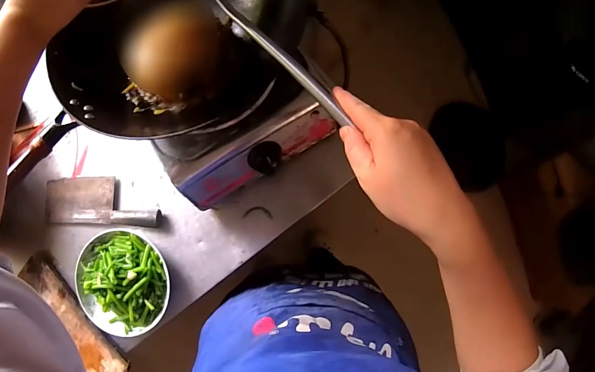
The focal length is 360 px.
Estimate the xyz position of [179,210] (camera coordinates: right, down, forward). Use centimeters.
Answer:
(-20.8, 4.1, 61.3)

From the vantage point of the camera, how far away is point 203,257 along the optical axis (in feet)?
1.966

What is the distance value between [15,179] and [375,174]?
0.424 metres

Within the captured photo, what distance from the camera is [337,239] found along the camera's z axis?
4.266 ft

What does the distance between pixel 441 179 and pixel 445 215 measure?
27 millimetres

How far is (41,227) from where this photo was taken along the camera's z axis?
59.7 cm

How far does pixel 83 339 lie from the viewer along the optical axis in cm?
54.9

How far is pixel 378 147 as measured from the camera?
0.280 meters

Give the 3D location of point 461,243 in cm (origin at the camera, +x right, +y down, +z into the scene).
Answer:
(12.8, 4.0, 25.5)

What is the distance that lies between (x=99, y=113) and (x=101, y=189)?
0.745 feet

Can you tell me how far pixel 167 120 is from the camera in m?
0.460

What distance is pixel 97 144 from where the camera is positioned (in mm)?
638

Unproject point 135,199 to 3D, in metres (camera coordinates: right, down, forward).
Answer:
(-0.292, 0.019, 0.606)

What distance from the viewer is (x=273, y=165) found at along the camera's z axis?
1.771 feet

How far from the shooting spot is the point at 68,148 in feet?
2.038
